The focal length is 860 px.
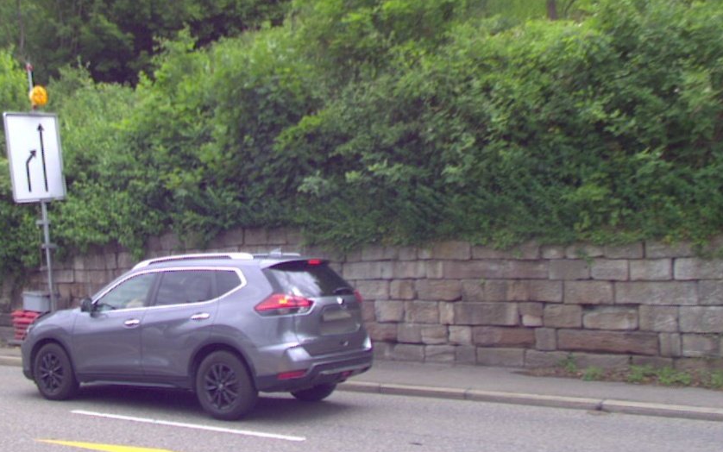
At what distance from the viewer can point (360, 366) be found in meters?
8.81

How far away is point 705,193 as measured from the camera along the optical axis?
10.7 metres

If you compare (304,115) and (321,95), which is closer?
(321,95)

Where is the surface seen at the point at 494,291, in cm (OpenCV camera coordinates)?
(167, 84, 1183)

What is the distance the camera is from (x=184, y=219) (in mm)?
14105

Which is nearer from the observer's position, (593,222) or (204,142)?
(593,222)

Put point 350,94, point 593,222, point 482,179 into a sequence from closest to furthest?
point 593,222 → point 482,179 → point 350,94

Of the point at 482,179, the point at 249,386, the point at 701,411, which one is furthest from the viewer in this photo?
the point at 482,179

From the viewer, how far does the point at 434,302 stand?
12.3 meters

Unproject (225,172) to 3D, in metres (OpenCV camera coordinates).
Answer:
(-2.17, -0.84, 13.69)

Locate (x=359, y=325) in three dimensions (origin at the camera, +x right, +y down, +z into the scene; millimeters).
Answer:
(-45, 1000, 9084)

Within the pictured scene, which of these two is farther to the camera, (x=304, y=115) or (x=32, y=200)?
(x=32, y=200)

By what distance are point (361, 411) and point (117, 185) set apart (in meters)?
7.42

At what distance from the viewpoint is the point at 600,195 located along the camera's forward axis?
10.9 meters

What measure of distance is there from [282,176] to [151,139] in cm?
250

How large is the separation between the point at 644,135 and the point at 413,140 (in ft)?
9.61

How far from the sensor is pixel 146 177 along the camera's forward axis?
14479 mm

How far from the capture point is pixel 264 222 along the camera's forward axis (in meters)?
13.3

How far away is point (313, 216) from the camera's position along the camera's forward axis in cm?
1298

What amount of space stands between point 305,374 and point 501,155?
491 centimetres

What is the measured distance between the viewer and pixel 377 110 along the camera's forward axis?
1302 centimetres

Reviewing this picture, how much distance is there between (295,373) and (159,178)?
6.72 metres

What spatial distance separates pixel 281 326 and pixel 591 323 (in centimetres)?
455
